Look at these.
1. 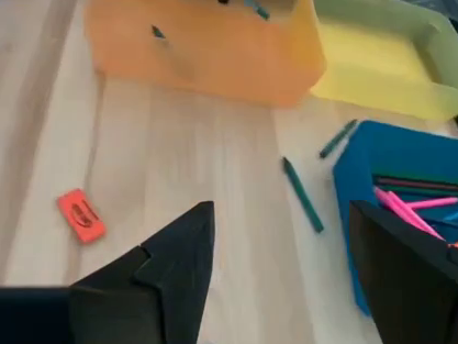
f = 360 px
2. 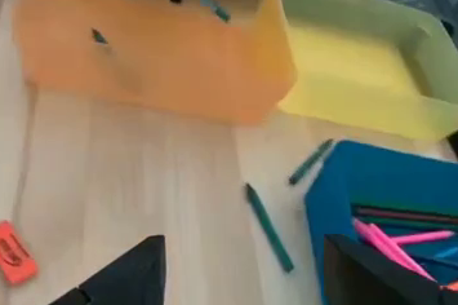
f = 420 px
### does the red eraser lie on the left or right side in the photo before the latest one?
left

